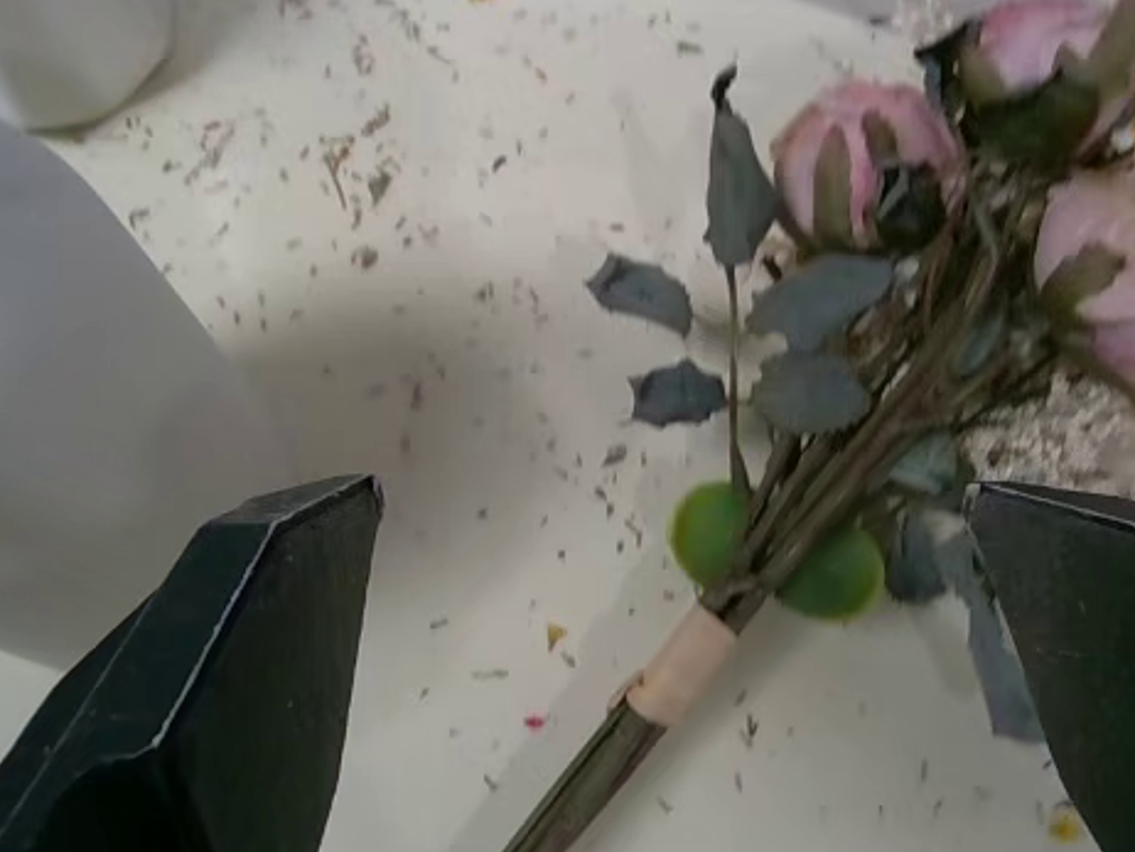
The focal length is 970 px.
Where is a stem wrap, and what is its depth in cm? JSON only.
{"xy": [681, 666], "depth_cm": 20.7}
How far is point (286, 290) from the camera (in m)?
0.271
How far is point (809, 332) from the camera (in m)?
0.218
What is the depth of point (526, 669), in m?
0.225
